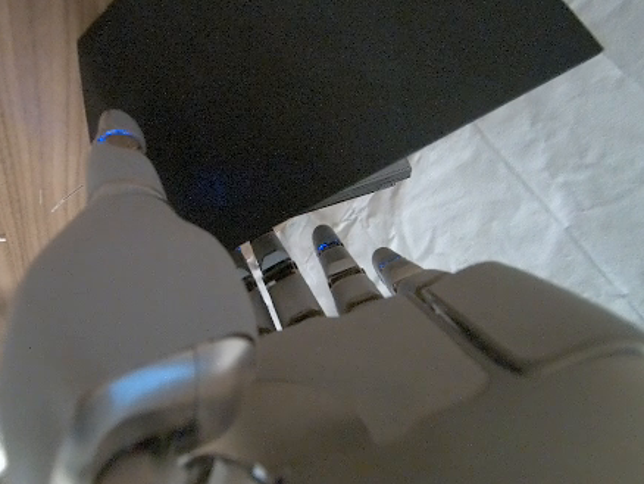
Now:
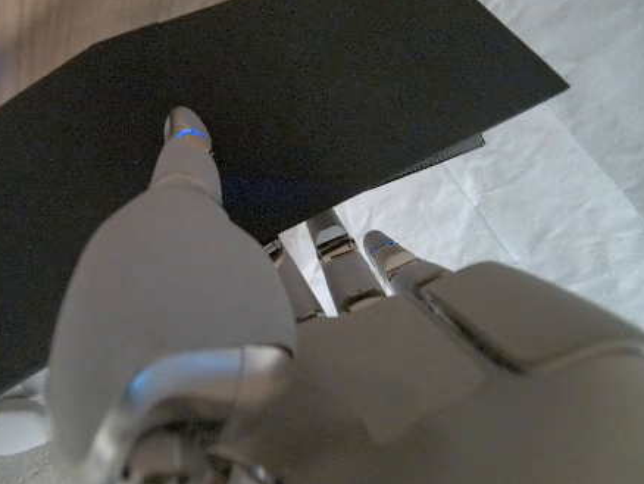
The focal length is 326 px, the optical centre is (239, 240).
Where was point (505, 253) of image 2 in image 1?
[608, 284]
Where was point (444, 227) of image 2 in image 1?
[526, 250]
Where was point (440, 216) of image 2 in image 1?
[520, 238]
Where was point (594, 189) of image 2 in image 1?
out of view
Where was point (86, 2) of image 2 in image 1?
hidden
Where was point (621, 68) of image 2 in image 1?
out of view
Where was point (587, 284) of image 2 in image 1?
out of view
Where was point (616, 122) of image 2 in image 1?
out of view
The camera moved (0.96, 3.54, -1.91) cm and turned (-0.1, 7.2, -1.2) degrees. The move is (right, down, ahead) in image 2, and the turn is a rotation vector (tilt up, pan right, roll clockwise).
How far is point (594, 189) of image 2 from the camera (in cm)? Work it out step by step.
In image 1: out of view, so can't triangulate
Depth by eye ≈ 36.0 cm
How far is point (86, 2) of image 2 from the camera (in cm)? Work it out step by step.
In image 1: hidden, so can't triangulate
Depth by eye ≈ 19.6 cm
